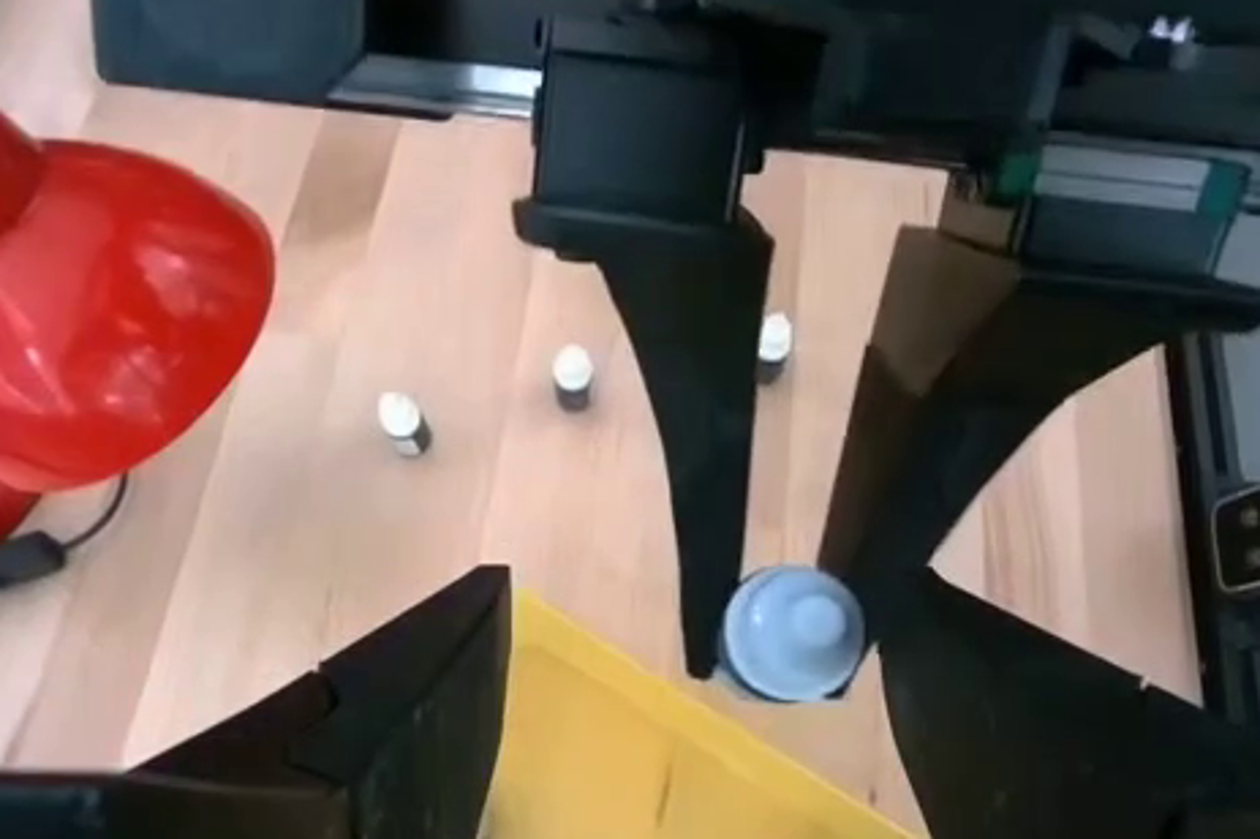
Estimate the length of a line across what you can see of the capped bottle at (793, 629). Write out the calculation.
Actual span ≈ 1.8 cm
Edges: (793, 565), (793, 701)
Span in the image = 701 - 565 = 136 px
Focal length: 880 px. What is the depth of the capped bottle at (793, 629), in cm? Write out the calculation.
Distance = focal length · actual span / span in the image = 880 · 1.8 / 136 = 11.6 cm
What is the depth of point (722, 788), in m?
0.378
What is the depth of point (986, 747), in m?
0.074
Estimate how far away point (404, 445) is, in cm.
42.5
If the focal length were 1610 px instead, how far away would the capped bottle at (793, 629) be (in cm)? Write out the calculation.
Distance = focal length · actual span / span in the image = 1610 · 1.8 / 136 = 21.3 cm
